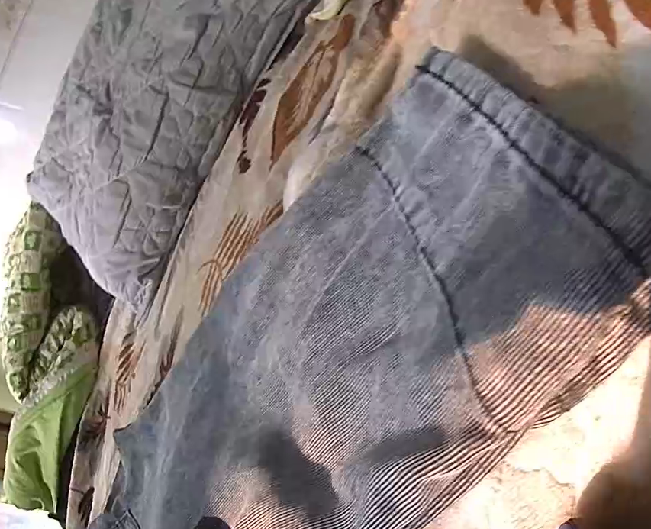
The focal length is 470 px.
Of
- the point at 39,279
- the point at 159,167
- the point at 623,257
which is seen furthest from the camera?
the point at 39,279

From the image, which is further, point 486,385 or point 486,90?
point 486,90

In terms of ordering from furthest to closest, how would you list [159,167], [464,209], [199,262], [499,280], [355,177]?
[159,167] > [199,262] > [355,177] > [464,209] > [499,280]

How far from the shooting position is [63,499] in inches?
29.42

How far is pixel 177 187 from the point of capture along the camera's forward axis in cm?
58.8

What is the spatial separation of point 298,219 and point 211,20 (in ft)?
1.186

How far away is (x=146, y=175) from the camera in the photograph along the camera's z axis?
565 mm

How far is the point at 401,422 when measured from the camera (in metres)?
0.139

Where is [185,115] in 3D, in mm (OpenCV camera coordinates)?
(-168, -186, 533)

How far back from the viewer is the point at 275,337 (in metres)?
0.232

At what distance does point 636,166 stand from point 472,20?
0.461 feet

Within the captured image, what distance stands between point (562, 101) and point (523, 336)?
0.325 ft

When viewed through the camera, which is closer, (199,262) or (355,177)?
(355,177)

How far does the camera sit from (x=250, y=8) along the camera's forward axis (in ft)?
1.535

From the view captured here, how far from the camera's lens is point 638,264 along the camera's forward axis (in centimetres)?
9.4

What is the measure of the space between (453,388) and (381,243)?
8.6cm

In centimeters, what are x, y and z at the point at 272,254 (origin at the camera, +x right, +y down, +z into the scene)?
(-2.8, -0.6, 25.5)

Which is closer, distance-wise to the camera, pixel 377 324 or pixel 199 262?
pixel 377 324

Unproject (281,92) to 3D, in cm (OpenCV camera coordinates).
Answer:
(-4.9, -18.2, 47.0)

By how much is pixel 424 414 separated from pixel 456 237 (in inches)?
2.40

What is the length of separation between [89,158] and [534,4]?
0.623 metres

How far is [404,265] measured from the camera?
0.176 metres

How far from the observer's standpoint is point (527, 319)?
11.0cm
